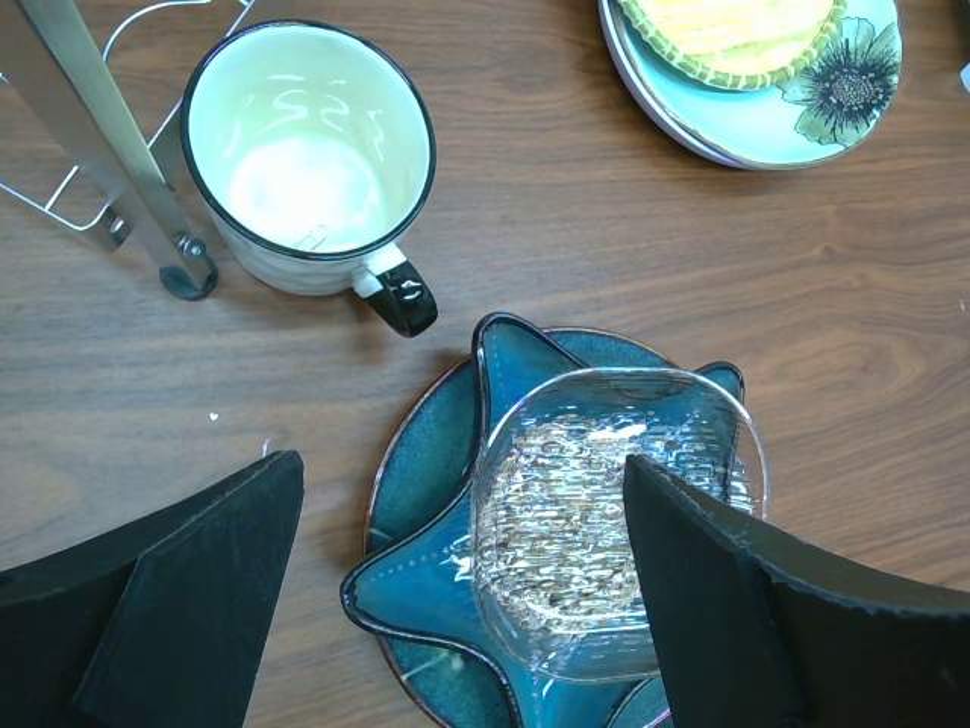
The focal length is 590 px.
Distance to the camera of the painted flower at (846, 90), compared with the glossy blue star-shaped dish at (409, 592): farther.
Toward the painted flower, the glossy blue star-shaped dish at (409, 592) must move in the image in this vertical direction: up.
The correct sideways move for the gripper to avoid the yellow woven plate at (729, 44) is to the left.
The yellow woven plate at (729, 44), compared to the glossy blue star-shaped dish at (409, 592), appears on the right side in the image.
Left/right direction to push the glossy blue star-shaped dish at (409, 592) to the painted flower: right.
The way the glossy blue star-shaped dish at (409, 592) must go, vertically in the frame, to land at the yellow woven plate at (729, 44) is up.
